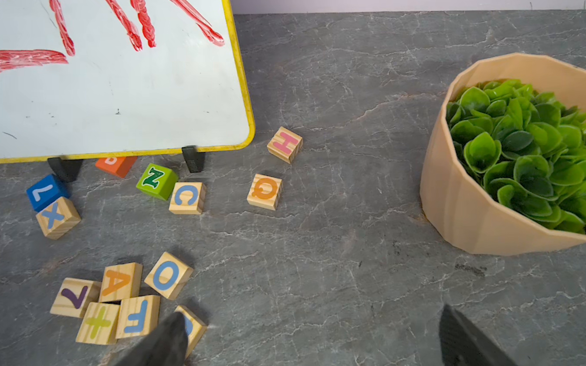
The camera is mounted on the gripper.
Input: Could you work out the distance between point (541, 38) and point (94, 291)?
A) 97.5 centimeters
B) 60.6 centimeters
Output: B
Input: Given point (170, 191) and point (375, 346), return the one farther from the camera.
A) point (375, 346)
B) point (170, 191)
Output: B
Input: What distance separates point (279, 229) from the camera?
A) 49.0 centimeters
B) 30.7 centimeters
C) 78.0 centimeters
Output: B
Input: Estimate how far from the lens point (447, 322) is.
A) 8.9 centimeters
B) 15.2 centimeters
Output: A
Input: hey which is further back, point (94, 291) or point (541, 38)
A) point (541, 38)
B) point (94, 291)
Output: A
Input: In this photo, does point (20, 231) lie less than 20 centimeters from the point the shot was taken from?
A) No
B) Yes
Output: A
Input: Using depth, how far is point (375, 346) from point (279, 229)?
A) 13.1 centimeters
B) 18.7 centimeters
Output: A
